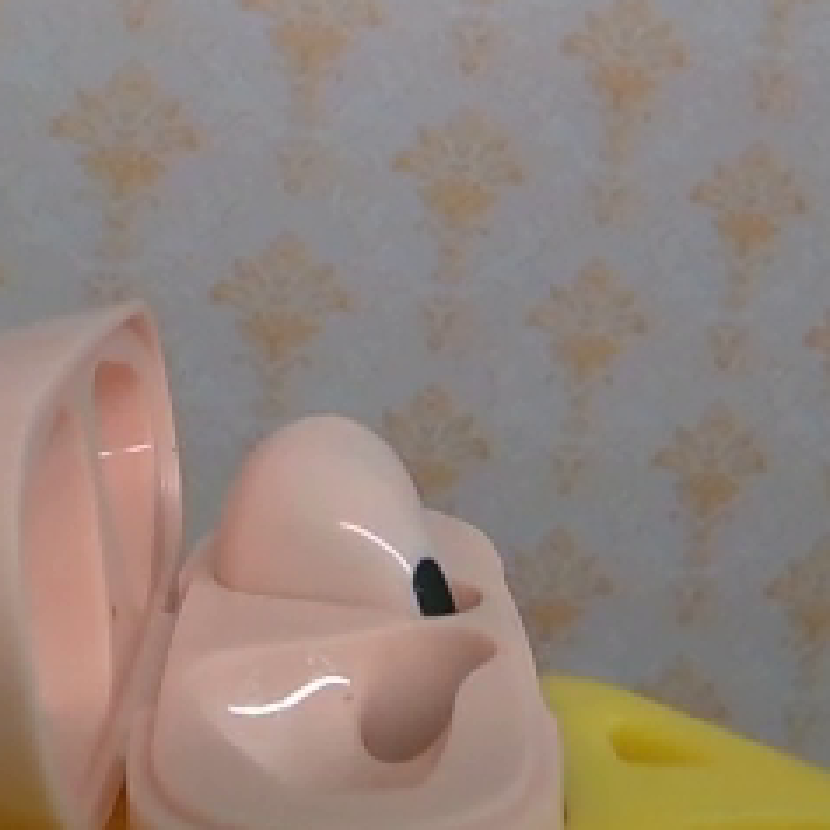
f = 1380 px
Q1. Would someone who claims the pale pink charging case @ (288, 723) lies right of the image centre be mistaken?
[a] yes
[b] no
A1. a

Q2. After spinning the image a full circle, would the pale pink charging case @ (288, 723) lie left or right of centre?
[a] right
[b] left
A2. b

